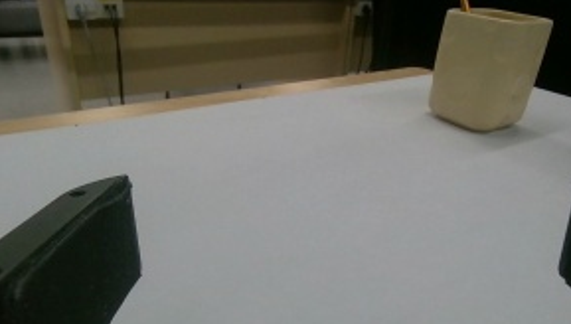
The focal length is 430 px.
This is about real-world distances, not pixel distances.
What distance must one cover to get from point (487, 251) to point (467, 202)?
60 mm

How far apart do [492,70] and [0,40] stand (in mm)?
4291

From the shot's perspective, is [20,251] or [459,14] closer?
[20,251]

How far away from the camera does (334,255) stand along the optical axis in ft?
0.807

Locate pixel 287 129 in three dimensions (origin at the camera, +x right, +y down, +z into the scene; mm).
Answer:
(2, -31, 418)

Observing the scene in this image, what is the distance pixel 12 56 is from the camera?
10.828 ft

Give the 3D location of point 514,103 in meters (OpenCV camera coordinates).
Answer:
(0.233, -0.059, 0.428)

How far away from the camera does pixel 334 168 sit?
0.348 meters

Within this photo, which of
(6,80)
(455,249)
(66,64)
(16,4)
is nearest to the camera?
(455,249)

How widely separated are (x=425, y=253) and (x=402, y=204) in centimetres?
5.6

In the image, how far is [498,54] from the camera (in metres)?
0.398

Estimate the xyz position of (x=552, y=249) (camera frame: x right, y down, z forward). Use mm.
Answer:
(169, 56, 260)

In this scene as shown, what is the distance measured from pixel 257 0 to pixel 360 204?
1.556 meters

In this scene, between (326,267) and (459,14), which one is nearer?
(326,267)

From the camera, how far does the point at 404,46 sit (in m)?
1.381

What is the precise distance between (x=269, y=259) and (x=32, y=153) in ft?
0.732

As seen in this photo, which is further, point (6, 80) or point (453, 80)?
point (6, 80)

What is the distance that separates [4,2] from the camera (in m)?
3.058

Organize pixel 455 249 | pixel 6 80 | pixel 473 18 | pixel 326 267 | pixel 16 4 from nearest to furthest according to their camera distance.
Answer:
1. pixel 326 267
2. pixel 455 249
3. pixel 473 18
4. pixel 6 80
5. pixel 16 4

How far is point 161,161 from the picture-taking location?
0.343m

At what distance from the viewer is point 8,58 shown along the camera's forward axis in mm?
3222

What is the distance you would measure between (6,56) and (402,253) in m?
3.808

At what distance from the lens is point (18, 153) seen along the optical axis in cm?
34.1
